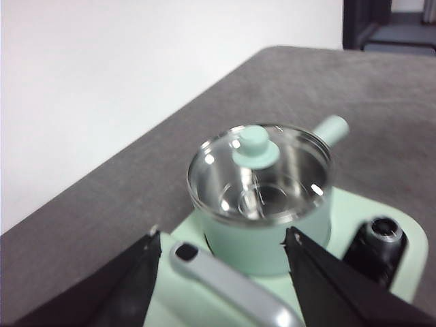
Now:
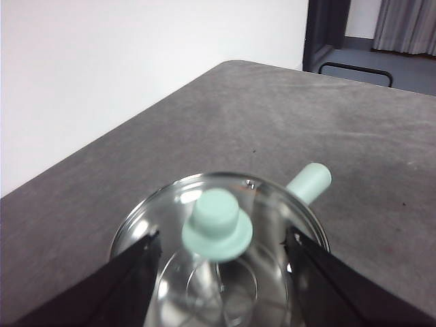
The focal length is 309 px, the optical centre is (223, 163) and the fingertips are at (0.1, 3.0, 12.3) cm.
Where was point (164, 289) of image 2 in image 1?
[225, 205]
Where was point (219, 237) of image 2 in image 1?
[256, 155]
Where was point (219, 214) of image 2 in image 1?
[255, 137]
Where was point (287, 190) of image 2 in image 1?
[306, 131]
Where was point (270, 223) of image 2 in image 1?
[295, 156]
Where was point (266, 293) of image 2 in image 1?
[293, 202]
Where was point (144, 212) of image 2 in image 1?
[209, 149]
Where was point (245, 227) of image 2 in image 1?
[273, 148]
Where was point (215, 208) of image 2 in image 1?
[252, 134]
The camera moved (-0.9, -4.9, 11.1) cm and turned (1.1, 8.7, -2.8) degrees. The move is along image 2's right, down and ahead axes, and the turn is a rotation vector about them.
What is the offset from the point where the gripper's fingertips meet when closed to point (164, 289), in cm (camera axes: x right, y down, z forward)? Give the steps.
In image 1: (225, 205)
Lens distortion: small
Without the rotation = (225, 205) rotated by (-1.1, -8.7, 2.8) degrees = (175, 210)
Shift in y = 210 - 289 = -79 px
Pixels from centre = 210 - 163 = 47 px
Depth = (focal length × move down - pixels from centre × move ahead) / shift = (309 × (-4.9) - 47 × 11.1) / (-79) = (-1514.1 - 521.7) / (-79) = -2035.8 / (-79) = 25.8 cm
Right of the camera = (x - centre x) × depth / focal length = (164 - 223) × 25.8 / 309 = -4.9 cm
Down from the camera = (y - centre y) × depth / focal length = (289 - 163) × 25.8 / 309 = 10.5 cm
Offset = (right, down, depth) - fingertips = (-4.9, 10.5, 25.8) - (0.1, 3.0, 12.3) = (-5.0, 7.5, 13.5) cm
Between the fingers? no
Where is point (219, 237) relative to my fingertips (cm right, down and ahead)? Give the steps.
In image 1: (256, 155)
Lens distortion: small
Without the rotation = (256, 155) rotated by (-1.1, -8.7, 2.8) degrees = (209, 161)
Shift in y = 161 - 237 = -76 px
Pixels from centre = 161 - 163 = -2 px
Depth = (focal length × move down - pixels from centre × move ahead) / shift = (309 × (-4.9) - (-2) × 11.1) / (-76) = (-1514.1 - (-22.2)) / (-76) = -1491.9 / (-76) = 19.6 cm
Right of the camera = (x - centre x) × depth / focal length = (219 - 223) × 19.6 / 309 = -0.3 cm
Down from the camera = (y - centre y) × depth / focal length = (237 - 163) × 19.6 / 309 = 4.7 cm
Offset = (right, down, depth) - fingertips = (-0.3, 4.7, 19.6) - (0.1, 3.0, 12.3) = (-0.4, 1.7, 7.3) cm
Between the fingers? no
